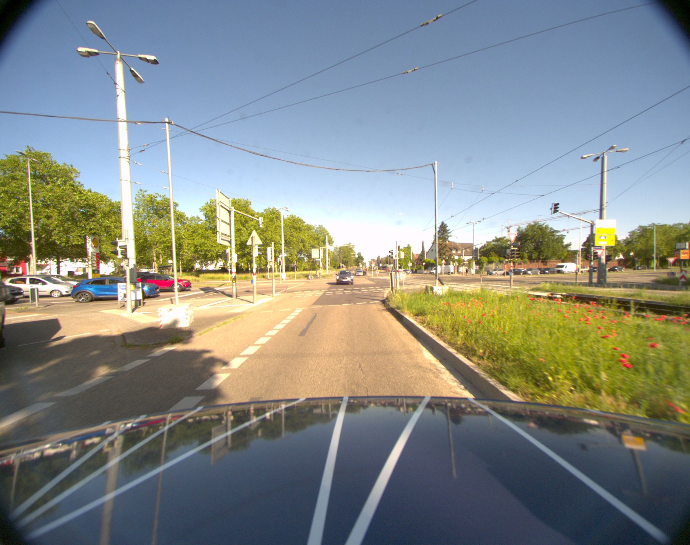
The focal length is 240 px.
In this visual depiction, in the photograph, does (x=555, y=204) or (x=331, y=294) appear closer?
(x=331, y=294)

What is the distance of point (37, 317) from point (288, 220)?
55507 millimetres

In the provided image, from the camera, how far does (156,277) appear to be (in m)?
20.1

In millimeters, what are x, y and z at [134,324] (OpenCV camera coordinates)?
(-7623, 1762, 8726)

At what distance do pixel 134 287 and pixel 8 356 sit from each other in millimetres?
7249

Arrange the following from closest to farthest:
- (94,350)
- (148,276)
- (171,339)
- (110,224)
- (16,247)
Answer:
(171,339)
(94,350)
(148,276)
(110,224)
(16,247)

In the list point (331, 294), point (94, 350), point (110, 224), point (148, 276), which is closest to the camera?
point (94, 350)

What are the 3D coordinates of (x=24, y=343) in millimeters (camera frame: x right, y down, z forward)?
(-8826, 1881, 6643)

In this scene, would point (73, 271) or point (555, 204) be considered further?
point (73, 271)

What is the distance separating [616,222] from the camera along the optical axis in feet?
74.7

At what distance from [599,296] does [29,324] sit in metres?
24.9

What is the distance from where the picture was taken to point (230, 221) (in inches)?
615

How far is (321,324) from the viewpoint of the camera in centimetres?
778

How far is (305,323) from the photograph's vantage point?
7.92m

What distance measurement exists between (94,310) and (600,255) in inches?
1521

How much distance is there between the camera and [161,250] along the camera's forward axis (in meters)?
37.4

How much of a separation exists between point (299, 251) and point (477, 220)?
51036 millimetres

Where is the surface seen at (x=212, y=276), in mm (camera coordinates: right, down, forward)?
(-29280, 348, 53135)

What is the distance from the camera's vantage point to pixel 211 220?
194ft

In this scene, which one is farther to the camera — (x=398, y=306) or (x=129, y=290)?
(x=129, y=290)

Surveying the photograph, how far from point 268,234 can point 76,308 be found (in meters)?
40.0

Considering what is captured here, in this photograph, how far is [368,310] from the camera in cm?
1008

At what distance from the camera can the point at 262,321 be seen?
854 cm
